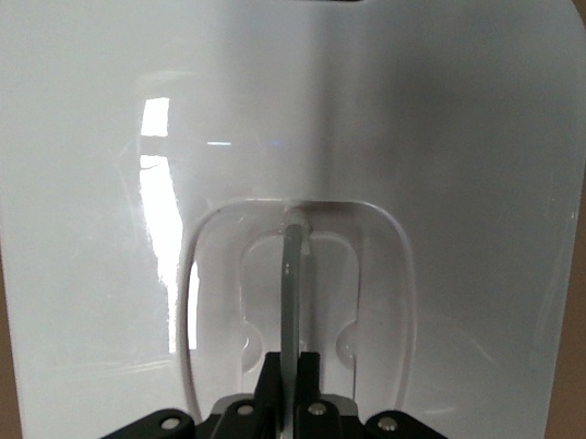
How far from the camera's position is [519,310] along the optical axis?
19.0cm

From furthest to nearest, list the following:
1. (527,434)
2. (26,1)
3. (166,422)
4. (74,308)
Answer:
(527,434)
(74,308)
(26,1)
(166,422)

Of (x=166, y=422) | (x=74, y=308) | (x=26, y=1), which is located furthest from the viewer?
(x=74, y=308)

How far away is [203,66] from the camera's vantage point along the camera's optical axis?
0.538 feet

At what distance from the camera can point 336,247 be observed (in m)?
0.182

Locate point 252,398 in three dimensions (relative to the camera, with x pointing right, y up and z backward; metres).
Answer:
(-0.012, -0.053, -0.125)

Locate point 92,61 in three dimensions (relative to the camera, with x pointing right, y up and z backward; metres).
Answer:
(-0.075, 0.059, -0.162)

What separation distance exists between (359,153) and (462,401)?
13.0 centimetres

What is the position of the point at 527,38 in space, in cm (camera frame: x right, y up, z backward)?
(9.5, 7.3, -16.4)

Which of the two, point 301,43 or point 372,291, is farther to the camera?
point 372,291

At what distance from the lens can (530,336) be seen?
193 millimetres

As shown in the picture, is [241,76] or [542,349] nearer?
[241,76]

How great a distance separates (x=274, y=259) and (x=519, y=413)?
0.145m

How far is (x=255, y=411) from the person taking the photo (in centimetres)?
11.8

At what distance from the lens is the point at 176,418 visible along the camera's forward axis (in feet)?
0.372

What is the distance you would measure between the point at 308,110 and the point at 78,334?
0.449 ft

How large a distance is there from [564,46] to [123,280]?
0.208 metres

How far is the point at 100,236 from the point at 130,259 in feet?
0.049

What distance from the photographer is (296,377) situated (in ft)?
0.462

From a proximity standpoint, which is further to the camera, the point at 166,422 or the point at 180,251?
the point at 180,251

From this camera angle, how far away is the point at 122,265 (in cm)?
18.4

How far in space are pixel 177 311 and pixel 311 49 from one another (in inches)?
4.86

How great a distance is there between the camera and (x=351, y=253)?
0.183 m
